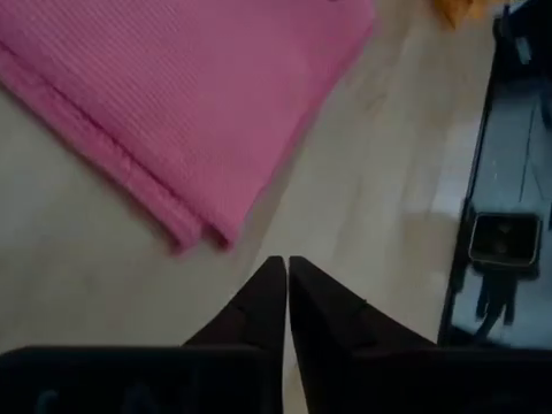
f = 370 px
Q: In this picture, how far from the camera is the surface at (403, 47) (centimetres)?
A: 24.8 cm
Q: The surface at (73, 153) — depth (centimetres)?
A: 10.0 cm
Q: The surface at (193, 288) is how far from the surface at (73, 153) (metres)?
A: 0.059 m
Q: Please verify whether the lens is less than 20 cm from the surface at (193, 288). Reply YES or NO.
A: YES
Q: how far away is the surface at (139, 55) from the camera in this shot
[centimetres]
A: 11.2 cm
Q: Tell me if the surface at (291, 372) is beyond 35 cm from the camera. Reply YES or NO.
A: NO
